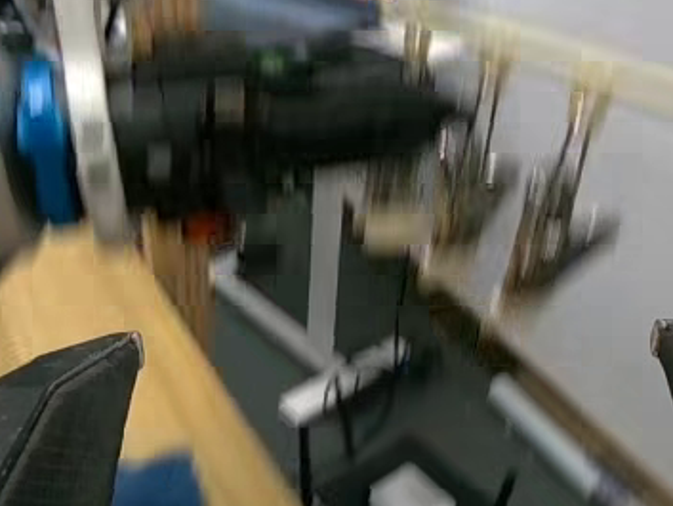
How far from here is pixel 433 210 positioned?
230mm

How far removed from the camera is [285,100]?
202 mm

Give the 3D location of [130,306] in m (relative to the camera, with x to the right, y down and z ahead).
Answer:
(-0.146, 0.038, 0.529)

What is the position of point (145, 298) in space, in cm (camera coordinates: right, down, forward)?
(-13.7, 3.3, 53.7)

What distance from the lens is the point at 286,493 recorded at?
39.0 cm

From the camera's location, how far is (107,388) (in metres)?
0.09

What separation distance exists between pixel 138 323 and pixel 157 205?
0.32 m

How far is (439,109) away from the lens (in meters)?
0.21

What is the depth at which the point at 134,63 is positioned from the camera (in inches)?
8.09

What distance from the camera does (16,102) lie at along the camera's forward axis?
0.20 metres

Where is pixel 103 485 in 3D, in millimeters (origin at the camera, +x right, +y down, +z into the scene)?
(-28, 28, 89)

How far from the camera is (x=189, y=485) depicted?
14.90 inches

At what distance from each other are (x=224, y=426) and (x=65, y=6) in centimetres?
28.8

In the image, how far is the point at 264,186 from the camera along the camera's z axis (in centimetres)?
21.0
